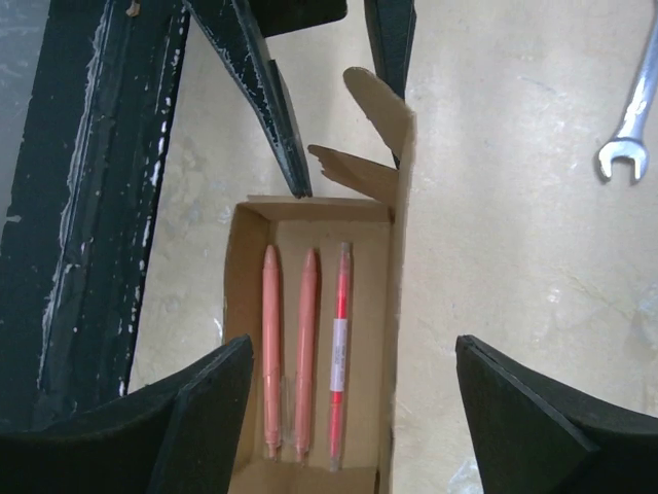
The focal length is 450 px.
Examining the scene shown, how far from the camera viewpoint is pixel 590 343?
0.288m

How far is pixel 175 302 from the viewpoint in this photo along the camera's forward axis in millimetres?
335

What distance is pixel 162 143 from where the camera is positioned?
0.349 metres

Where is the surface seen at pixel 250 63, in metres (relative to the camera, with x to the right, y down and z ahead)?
(-0.028, -0.066, 0.162)

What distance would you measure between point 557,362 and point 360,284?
0.145 meters

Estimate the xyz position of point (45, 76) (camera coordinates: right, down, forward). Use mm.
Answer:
(-220, -133, 363)

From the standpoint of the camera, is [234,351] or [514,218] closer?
[234,351]

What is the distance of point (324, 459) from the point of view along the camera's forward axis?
11.98 inches

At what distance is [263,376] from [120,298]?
0.397 ft

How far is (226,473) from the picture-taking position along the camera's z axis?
0.119 m

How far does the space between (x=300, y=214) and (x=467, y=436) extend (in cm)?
19.1

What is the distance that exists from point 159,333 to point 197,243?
2.81 inches

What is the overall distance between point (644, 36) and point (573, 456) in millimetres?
358

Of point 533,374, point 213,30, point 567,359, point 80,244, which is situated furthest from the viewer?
point 80,244

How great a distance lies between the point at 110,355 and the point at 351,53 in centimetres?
28.6

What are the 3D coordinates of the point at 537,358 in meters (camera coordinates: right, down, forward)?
(0.142, 0.076, 0.292)

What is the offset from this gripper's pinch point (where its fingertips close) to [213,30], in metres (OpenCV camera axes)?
(-0.048, -0.102, 0.009)

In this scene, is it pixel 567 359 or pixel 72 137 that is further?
pixel 72 137

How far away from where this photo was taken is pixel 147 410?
8.3 cm

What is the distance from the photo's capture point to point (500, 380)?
0.101 meters

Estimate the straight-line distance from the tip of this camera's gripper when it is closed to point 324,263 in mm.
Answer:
175

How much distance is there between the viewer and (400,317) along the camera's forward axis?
0.305 m

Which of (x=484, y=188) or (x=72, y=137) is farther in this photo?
(x=72, y=137)

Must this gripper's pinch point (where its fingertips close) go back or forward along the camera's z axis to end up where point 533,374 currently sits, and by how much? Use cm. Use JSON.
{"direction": "back", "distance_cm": 4.7}

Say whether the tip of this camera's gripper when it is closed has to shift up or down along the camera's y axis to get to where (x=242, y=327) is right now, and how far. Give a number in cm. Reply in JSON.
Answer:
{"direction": "down", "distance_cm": 2.7}

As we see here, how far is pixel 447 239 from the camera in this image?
311 mm

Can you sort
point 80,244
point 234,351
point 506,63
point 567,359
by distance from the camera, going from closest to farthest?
point 234,351 < point 567,359 < point 506,63 < point 80,244
